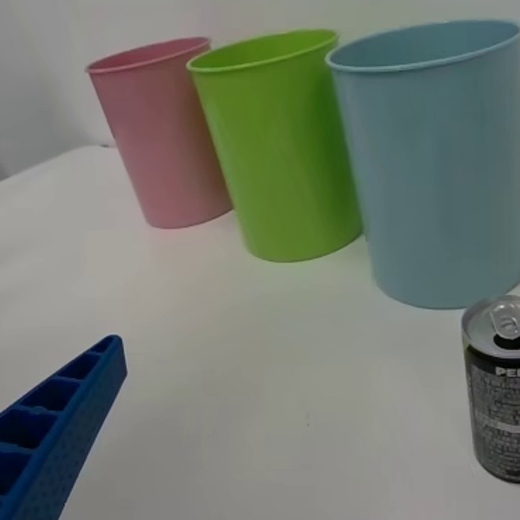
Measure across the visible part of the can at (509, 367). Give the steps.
Physical size ≈ 11.1 cm
Edges: (507, 295), (514, 482)
Apparent size = √((514 - 507)² + (482 - 295)²) = 187 px
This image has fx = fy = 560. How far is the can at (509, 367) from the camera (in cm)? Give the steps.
Depth = focal length · physical size / apparent size = 560 · 11.1 / 187 = 33.2 cm
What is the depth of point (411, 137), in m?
0.420
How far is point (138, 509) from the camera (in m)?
0.359
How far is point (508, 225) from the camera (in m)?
0.468
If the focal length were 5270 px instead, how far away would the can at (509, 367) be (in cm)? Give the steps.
Depth = focal length · physical size / apparent size = 5270 · 11.1 / 187 = 312.8 cm
